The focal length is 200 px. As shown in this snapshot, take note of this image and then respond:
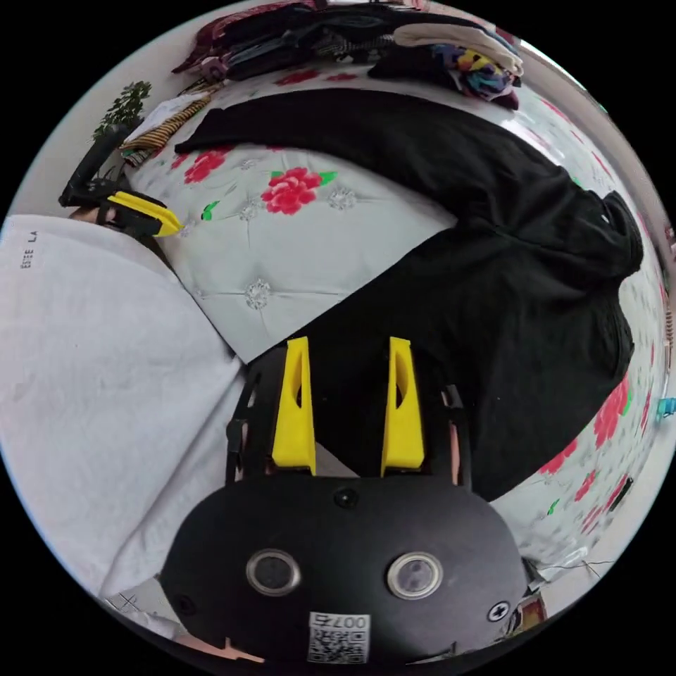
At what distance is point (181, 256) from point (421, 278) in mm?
338

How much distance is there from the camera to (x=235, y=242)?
0.22 meters

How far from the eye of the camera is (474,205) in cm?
16.3

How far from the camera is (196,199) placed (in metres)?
0.24

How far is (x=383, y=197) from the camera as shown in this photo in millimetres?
192

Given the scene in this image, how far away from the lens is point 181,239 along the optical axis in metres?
0.23

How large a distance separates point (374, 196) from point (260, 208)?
5.81 inches

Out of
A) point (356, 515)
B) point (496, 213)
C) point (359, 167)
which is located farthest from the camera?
point (359, 167)

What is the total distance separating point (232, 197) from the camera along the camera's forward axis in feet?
0.73

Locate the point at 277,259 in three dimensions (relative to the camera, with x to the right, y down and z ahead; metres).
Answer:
(-0.069, -0.095, 0.207)

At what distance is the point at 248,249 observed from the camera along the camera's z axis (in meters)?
0.21

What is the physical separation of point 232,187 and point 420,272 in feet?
1.00

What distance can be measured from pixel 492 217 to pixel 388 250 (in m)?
0.13

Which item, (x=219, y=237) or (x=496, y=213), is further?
(x=219, y=237)

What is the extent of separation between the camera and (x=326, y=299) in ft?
0.65

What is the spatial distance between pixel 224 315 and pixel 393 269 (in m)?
0.20

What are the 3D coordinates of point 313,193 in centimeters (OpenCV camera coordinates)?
(-3.2, -18.8, 20.6)

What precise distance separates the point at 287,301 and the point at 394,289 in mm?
112

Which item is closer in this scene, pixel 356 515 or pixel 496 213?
pixel 356 515

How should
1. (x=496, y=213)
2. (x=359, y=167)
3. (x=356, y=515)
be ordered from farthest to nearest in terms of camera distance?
(x=359, y=167) > (x=496, y=213) > (x=356, y=515)

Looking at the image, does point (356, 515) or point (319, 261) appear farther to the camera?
point (319, 261)

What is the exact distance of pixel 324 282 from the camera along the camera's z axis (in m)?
0.20

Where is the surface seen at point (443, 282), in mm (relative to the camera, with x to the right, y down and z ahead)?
(107, -61, 179)
